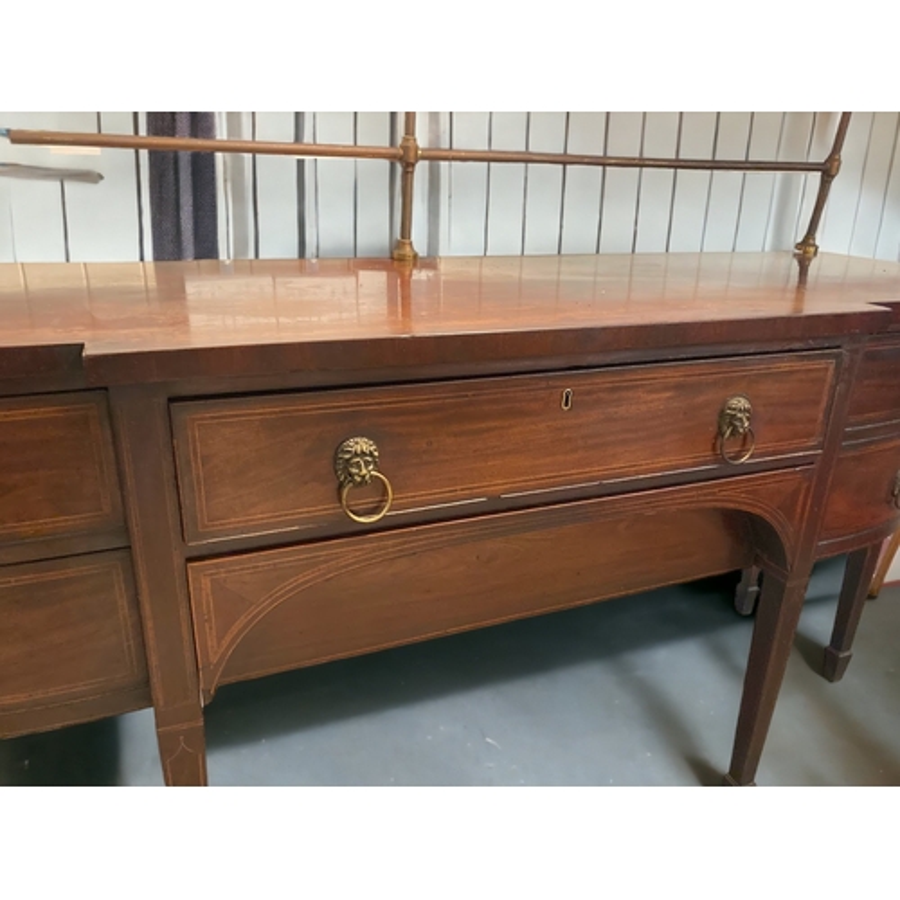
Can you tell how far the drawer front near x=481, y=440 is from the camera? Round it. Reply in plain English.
The drawer front near x=481, y=440 has a depth from the camera of 138 centimeters.
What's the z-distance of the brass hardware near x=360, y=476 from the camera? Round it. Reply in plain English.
The brass hardware near x=360, y=476 is at a depth of 130 centimeters.
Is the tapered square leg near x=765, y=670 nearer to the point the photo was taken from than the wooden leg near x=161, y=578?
No
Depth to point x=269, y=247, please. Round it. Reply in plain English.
Measured from the camera, point x=269, y=247 is 200 centimeters away.
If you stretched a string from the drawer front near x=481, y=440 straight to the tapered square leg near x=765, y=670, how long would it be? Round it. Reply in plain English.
The distance separating the drawer front near x=481, y=440 and the tapered square leg near x=765, y=670 is roughly 72 centimeters.
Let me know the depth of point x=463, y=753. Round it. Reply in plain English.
Point x=463, y=753 appears at a camera distance of 192 centimeters.
